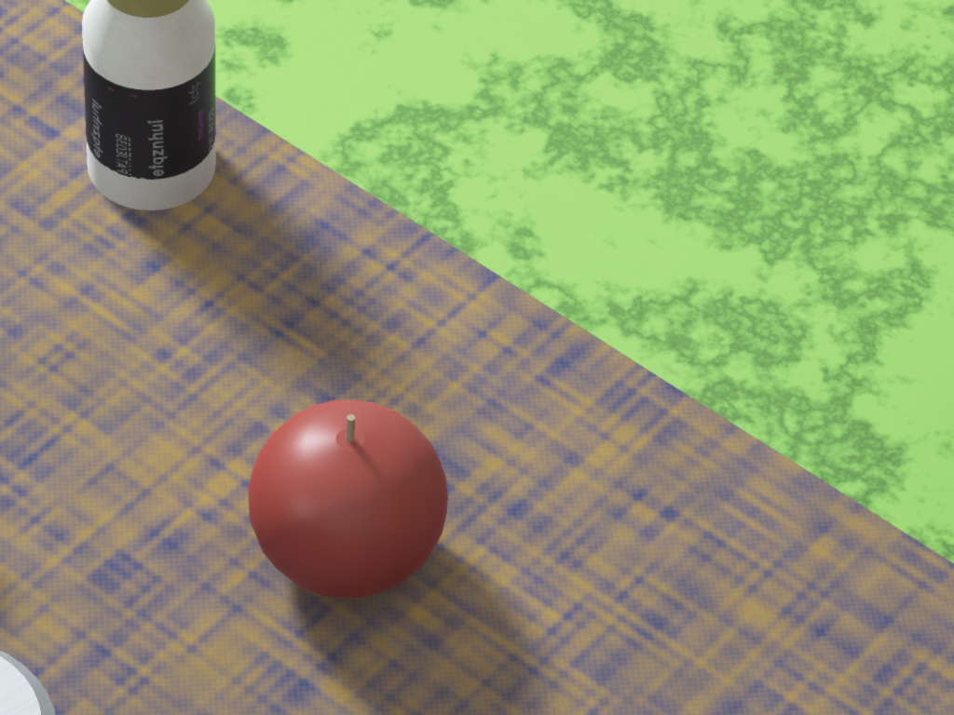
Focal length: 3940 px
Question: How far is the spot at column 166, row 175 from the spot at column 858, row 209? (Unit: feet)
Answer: Best guess: 4.1 feet.

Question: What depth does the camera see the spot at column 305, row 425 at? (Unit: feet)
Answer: It's 3.9 feet away.

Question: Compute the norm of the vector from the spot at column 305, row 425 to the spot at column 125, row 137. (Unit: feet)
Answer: 0.5 feet

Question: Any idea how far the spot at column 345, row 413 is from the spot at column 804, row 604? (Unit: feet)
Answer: That's roughly 0.5 feet.

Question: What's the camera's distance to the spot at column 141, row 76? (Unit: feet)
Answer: It's 4.2 feet away.

